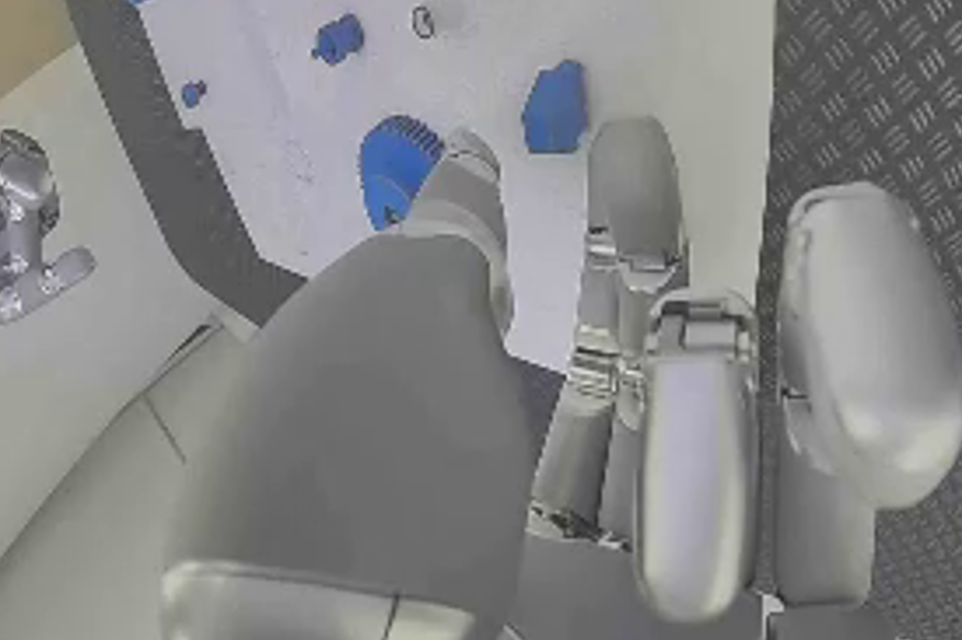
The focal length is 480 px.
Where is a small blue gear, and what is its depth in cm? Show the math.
Pixel: (397, 155)
Edge pixels: (368, 208), (416, 123)
Apparent size = sqrt((416 - 368)**2 + (208 - 123)**2) = 98 px
Actual size ~ 3.9 cm
Depth = focal length * actual size / apparent size = 480 * 3.9 / 98 = 19.1 cm
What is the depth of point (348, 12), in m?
0.177
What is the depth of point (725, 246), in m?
0.142
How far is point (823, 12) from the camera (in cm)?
9.7
